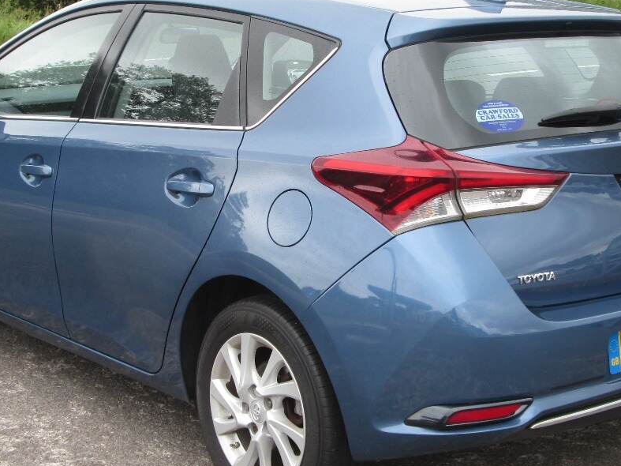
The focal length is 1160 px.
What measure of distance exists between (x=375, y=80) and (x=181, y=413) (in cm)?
178

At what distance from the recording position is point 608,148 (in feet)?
11.1

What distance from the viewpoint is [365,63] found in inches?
135

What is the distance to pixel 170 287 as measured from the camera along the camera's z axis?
3.83 m

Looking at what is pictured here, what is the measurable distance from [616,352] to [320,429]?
89 centimetres

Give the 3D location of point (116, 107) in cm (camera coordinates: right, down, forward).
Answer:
(-71, -46, 424)

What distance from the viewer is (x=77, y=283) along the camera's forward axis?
14.1ft

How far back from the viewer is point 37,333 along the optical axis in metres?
4.66

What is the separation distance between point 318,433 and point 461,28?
1277 mm

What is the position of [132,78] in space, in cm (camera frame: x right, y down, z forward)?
(-65, -56, 424)

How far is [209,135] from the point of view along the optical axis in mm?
3785

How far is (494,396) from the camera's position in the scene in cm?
319

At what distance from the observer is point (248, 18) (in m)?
3.88

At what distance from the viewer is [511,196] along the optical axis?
3215mm

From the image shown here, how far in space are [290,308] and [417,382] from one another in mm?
439

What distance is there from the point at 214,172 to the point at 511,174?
0.99m

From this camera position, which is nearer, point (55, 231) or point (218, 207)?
point (218, 207)

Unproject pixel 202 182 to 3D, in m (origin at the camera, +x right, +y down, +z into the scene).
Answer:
(-0.35, -0.16, 3.71)

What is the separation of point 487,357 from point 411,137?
650mm

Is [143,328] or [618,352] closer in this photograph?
[618,352]

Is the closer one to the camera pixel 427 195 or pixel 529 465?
pixel 427 195
